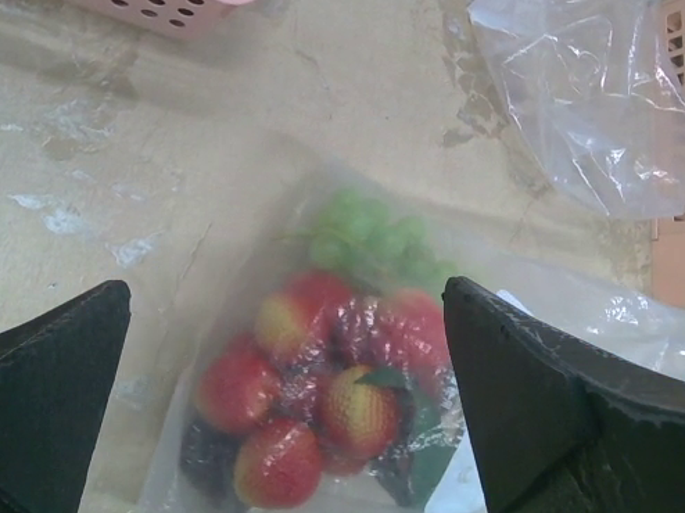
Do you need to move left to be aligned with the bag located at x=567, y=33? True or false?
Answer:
False
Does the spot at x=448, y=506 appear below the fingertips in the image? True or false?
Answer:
True
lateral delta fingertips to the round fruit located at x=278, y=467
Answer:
Left 7 mm
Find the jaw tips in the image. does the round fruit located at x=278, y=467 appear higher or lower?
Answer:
Lower
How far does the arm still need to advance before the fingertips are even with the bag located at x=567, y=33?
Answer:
285 mm
